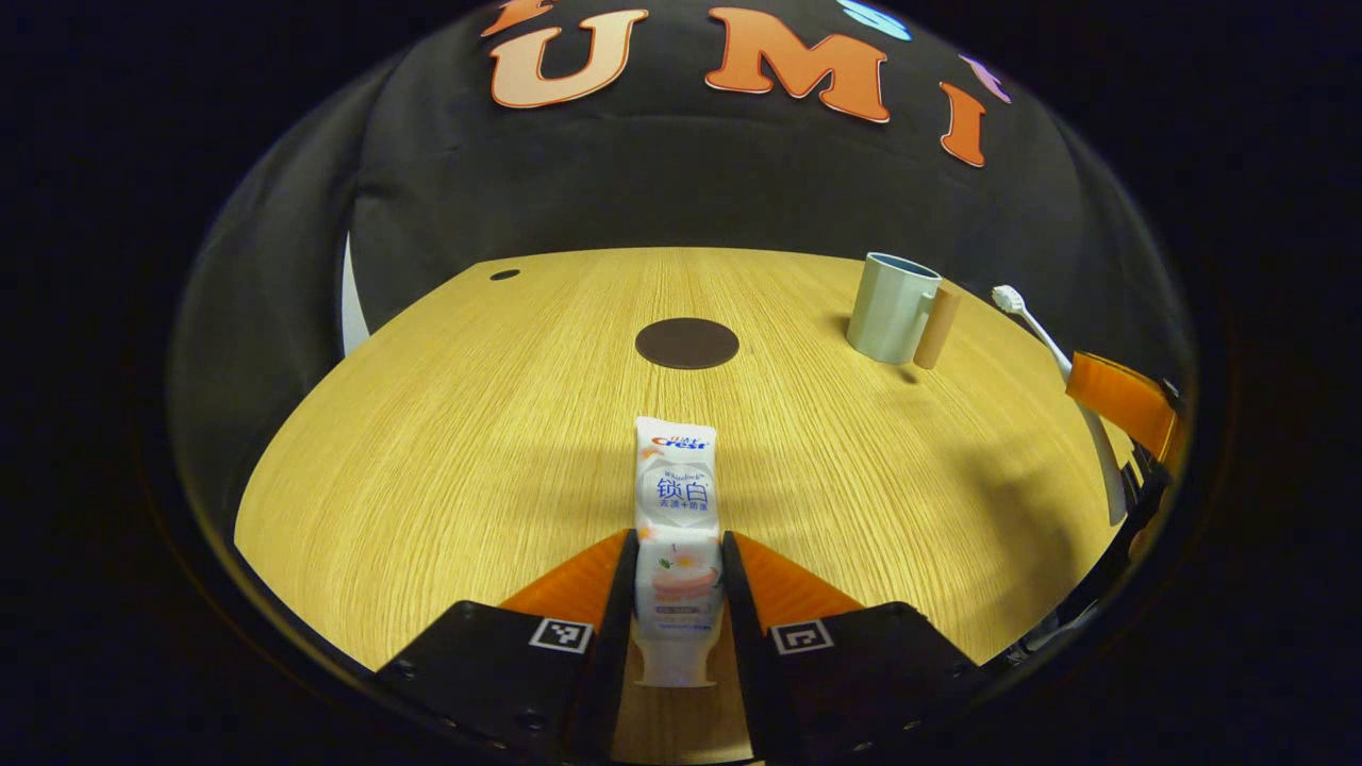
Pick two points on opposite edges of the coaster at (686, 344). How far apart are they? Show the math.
Real size ≈ 5.8 cm
Edge pixels: (634, 343), (738, 343)
Size in the image = 738 − 634 = 104 px
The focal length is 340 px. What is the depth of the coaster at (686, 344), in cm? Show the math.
Distance = focal length × real size / size in the image = 340 × 5.8 / 104 = 19.0 cm
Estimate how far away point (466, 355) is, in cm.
17.6
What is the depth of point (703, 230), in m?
0.306
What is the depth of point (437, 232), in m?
0.250
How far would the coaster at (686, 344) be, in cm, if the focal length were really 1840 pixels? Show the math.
Distance = focal length × real size / size in the image = 1840 × 5.8 / 104 = 102.6 cm
